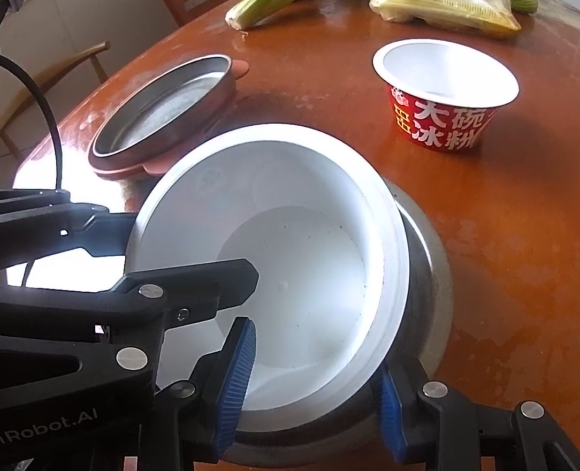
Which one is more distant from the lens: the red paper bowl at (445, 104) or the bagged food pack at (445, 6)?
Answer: the bagged food pack
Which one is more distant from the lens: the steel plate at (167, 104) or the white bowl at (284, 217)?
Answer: the steel plate
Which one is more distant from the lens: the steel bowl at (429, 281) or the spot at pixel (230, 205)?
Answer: the spot at pixel (230, 205)
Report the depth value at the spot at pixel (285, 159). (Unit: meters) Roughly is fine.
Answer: approx. 0.13 meters
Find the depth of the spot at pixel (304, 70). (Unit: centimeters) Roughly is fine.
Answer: approx. 31 centimeters
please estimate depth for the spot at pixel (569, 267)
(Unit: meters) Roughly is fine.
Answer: approx. 0.15 meters
